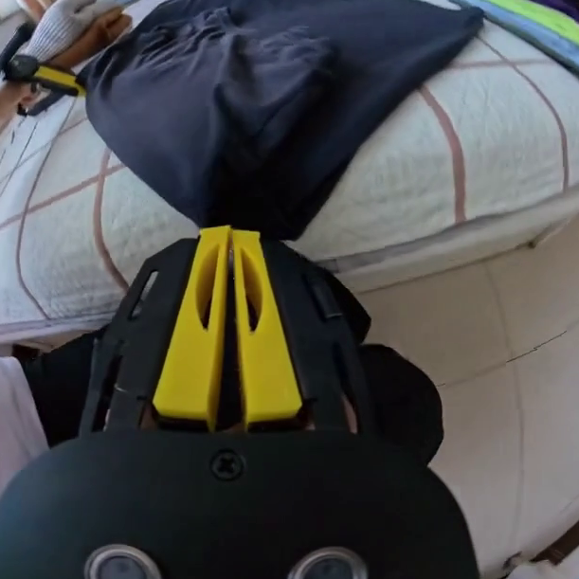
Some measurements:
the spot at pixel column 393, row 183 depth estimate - 21 cm
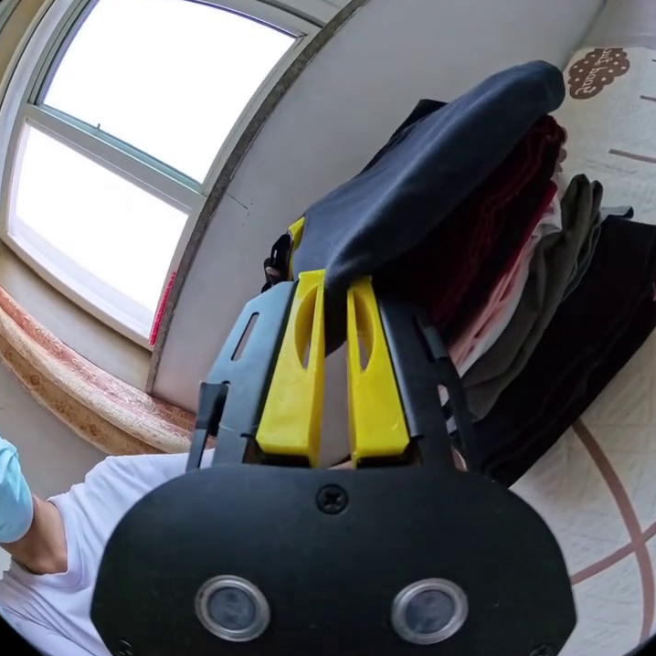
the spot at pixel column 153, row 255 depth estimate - 76 cm
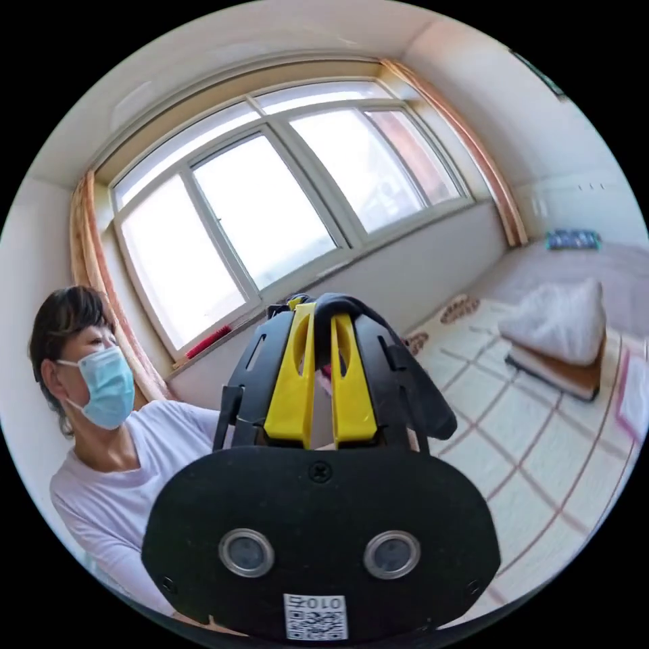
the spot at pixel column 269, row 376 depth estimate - 8 cm
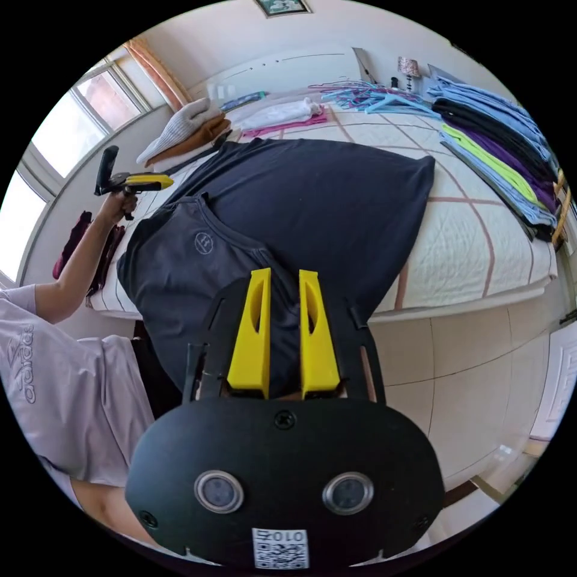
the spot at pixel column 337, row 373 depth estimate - 6 cm
